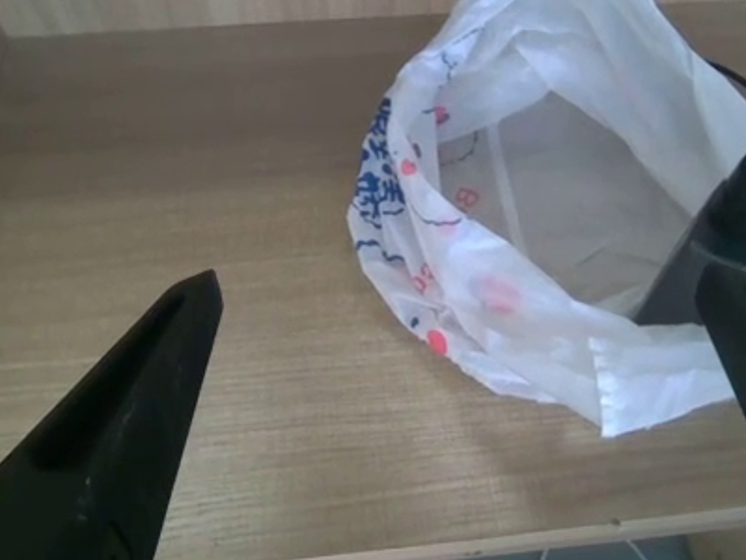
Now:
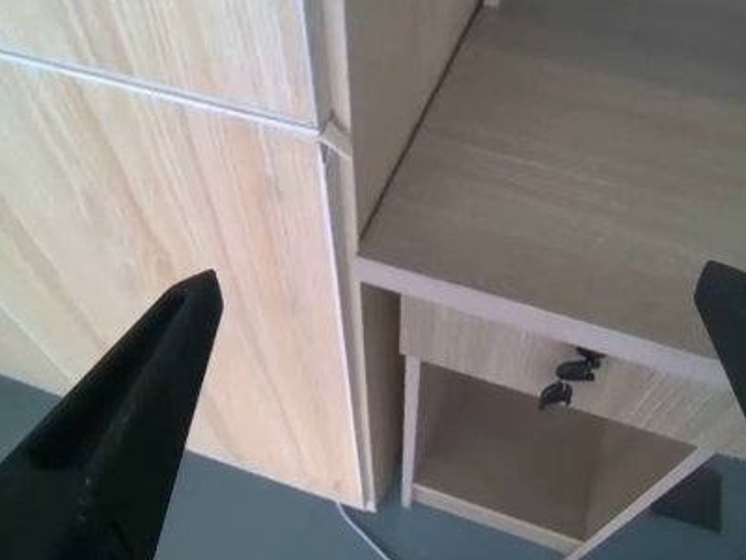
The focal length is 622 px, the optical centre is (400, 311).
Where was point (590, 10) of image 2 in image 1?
[80, 113]
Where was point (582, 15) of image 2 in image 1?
[72, 124]
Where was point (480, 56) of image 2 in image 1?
out of view
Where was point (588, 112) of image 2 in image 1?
[80, 261]
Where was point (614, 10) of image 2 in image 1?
[110, 104]
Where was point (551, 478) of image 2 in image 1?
hidden
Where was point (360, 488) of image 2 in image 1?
out of view
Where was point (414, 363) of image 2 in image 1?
out of view
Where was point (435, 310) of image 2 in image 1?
out of view
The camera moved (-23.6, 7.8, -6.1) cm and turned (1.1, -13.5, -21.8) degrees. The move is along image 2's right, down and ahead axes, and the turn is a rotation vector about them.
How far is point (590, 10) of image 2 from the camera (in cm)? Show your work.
In image 1: (80, 113)
Lens distortion: small
Without the rotation = (80, 113) rotated by (-1.1, 13.5, 21.8) degrees = (330, 69)
Disparity in x = 330 − 590 = -260 px
Pixels from centre = 330 − 400 = -70 px
Depth = (focal length × move right − pixels from centre × move ahead) ÷ disparity = (622 × (-23.6) − (-70) × (-6.1)) ÷ (-260) = (-14679.2 − 427) ÷ (-260) = -15106.2 ÷ (-260) = 58.1 cm
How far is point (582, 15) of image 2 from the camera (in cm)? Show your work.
In image 1: (72, 124)
Lens distortion: small
Without the rotation = (72, 124) rotated by (-1.1, 13.5, 21.8) degrees = (320, 77)
Disparity in x = 320 − 582 = -262 px
Pixels from centre = 320 − 400 = -80 px
Depth = (focal length × move right − pixels from centre × move ahead) ÷ disparity = (622 × (-23.6) − (-80) × (-6.1)) ÷ (-262) = (-14679.2 − 488) ÷ (-262) = -15167.2 ÷ (-262) = 57.9 cm
